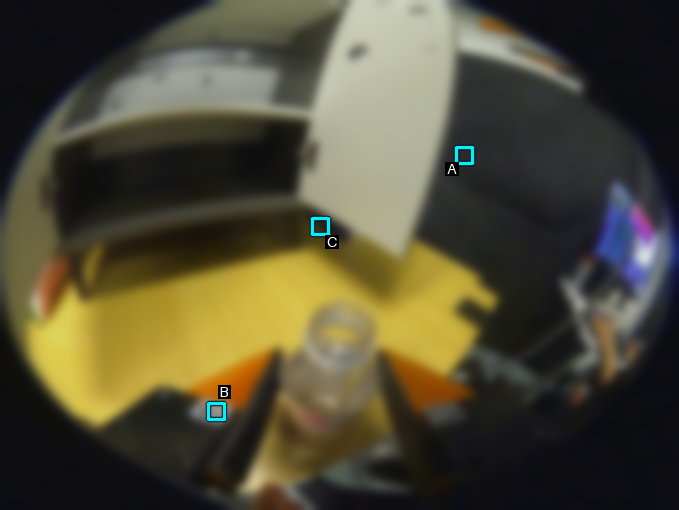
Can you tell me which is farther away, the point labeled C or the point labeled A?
point labeled A
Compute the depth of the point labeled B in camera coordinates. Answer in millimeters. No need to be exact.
61
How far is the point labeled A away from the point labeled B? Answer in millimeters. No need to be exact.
1148
